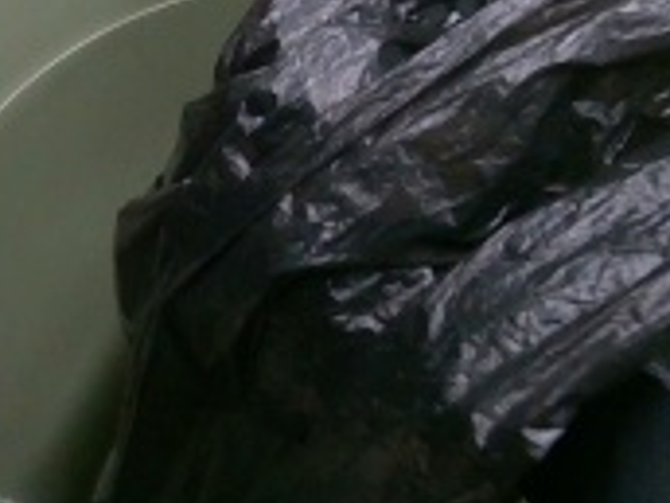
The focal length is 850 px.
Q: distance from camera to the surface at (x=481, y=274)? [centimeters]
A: 8.4 cm
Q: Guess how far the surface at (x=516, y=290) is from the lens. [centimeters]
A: 8.2 cm
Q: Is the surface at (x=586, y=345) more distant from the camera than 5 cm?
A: yes
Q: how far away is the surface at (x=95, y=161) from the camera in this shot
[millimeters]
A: 222 mm
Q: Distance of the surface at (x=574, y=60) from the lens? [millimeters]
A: 89 mm
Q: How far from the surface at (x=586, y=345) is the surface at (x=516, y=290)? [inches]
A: 0.3 in
